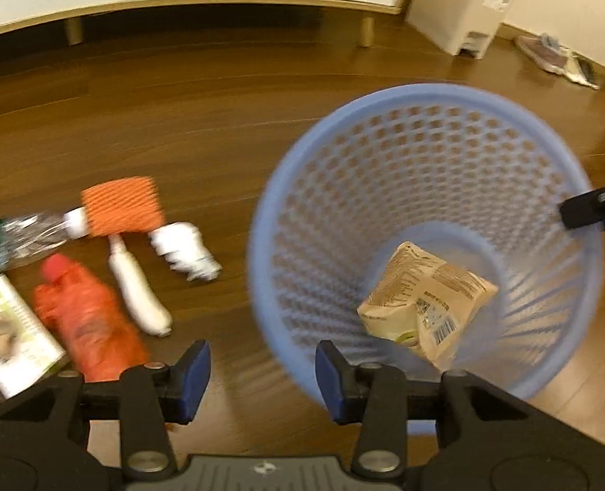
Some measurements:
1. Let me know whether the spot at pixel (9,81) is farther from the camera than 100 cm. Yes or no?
No
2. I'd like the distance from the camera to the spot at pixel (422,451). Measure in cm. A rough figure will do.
35 cm
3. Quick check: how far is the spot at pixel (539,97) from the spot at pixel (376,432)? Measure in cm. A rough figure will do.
138 cm
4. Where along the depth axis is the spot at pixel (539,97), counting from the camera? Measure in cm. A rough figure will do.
108 cm
